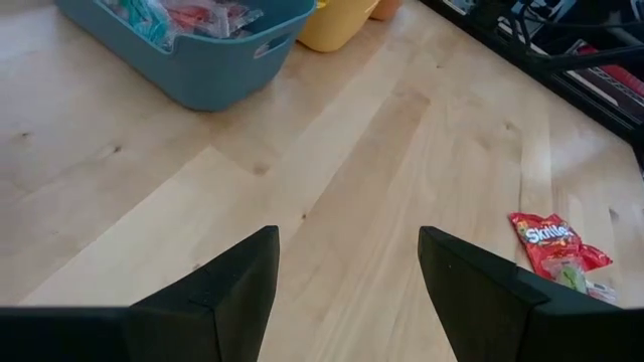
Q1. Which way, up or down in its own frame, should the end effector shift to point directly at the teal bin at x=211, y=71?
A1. up

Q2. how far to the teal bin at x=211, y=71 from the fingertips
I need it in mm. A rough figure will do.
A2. 173 mm

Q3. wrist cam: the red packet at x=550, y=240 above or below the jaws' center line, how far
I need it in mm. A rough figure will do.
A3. down by 109 mm

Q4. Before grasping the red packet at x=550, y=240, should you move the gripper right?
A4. yes

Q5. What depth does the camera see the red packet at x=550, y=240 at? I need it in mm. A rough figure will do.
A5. 325 mm

